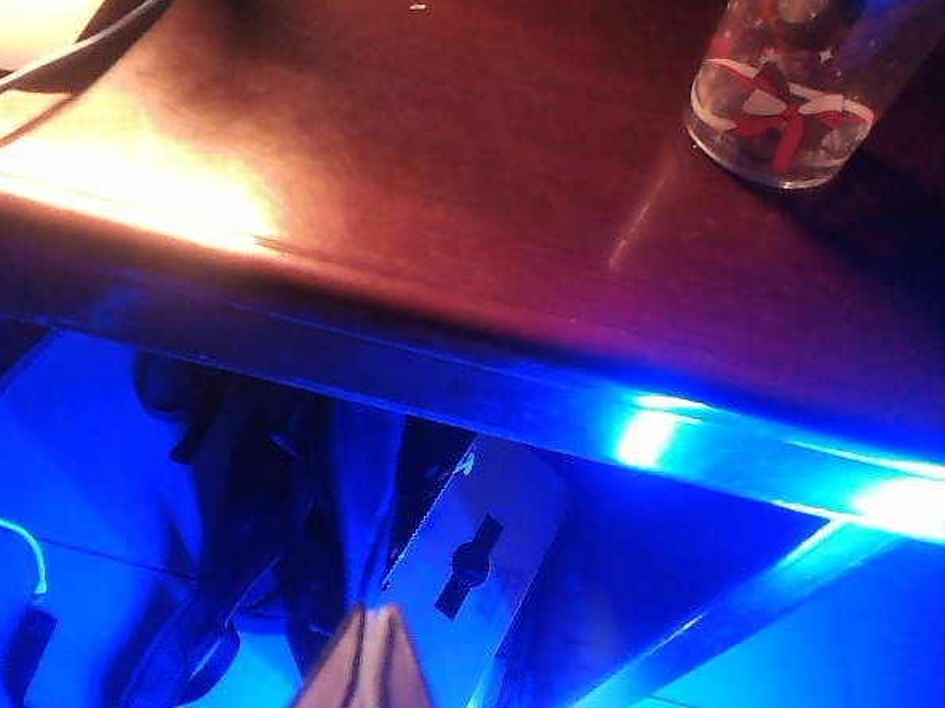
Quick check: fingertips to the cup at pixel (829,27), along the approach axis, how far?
0.212 metres
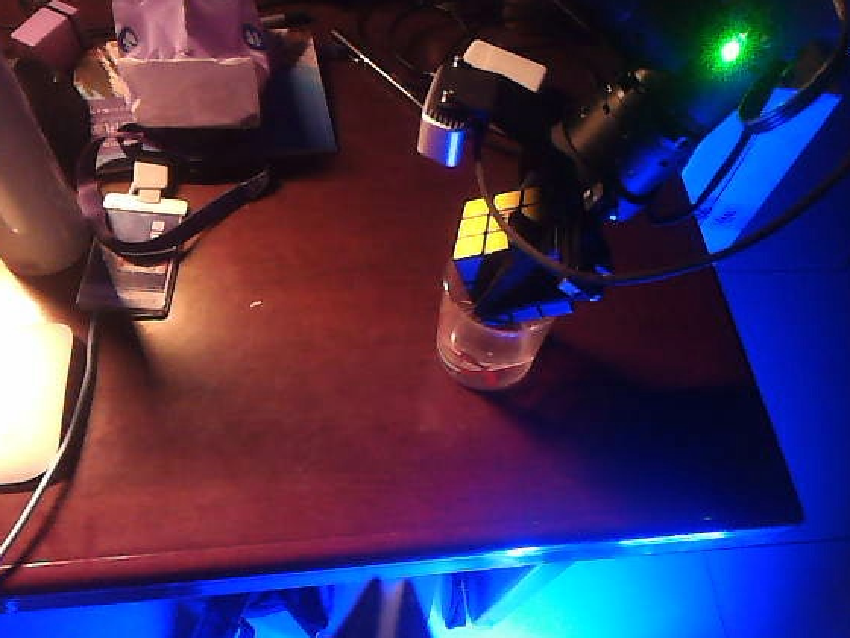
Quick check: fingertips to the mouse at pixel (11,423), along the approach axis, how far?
0.283 metres
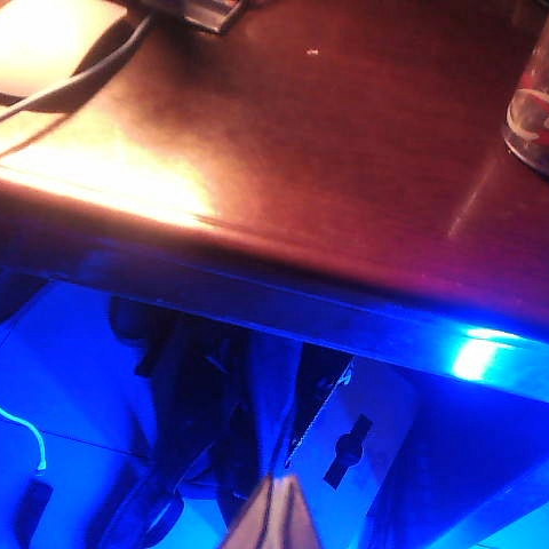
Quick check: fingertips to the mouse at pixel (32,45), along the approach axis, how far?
0.251 metres
